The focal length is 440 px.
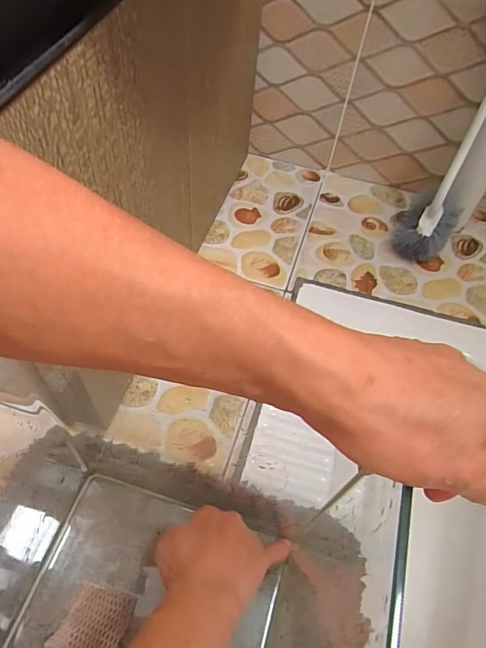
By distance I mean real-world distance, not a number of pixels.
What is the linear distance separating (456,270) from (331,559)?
0.491 m

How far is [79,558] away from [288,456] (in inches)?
10.05

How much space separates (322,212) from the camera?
0.780 m

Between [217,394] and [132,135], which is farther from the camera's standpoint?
[217,394]

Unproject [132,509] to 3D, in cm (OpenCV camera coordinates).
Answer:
(-12.0, 20.3, 44.6)

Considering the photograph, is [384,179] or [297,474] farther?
[384,179]

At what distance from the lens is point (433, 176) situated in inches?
31.05

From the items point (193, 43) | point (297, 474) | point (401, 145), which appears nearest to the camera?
point (193, 43)

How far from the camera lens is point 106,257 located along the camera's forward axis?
0.159 meters

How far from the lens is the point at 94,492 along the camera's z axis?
0.450 metres

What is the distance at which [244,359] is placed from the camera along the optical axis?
0.173 m

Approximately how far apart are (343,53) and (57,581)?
0.789 metres

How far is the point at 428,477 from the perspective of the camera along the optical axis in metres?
0.183

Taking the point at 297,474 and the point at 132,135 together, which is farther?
the point at 297,474

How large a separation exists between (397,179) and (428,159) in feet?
0.190

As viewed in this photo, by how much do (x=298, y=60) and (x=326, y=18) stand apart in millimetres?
67

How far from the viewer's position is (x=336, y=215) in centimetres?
77.7

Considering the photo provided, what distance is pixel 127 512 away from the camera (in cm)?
44.4

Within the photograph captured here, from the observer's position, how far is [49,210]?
15.7 centimetres

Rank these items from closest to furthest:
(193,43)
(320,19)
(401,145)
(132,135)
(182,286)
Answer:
1. (182,286)
2. (132,135)
3. (193,43)
4. (320,19)
5. (401,145)

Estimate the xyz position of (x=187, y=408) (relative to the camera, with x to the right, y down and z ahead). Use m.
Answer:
(-0.071, 0.109, 0.533)

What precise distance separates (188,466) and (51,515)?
15.3 centimetres

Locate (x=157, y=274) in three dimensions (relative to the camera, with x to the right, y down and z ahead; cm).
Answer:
(-3.2, -1.7, 16.4)
